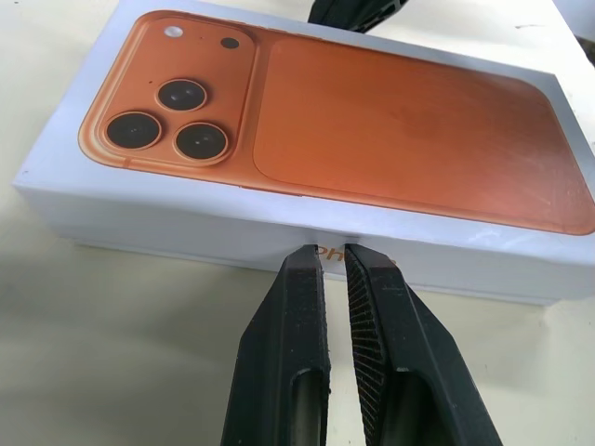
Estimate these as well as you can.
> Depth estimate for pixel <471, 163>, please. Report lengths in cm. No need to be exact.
11 centimetres.
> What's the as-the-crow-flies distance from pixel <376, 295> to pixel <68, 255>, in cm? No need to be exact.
9 centimetres.
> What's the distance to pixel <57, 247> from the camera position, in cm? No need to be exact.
11 centimetres.
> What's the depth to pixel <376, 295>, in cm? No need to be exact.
7 centimetres.
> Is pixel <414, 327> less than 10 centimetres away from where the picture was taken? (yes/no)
Yes.
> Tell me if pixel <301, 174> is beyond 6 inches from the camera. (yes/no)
No.
